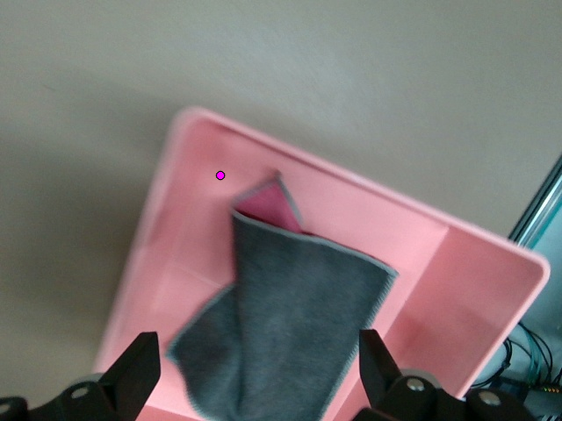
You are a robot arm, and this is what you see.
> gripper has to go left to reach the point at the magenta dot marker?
Yes
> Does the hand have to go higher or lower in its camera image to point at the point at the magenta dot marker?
Up, in the image.
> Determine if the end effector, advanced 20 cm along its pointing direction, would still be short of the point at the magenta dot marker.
No
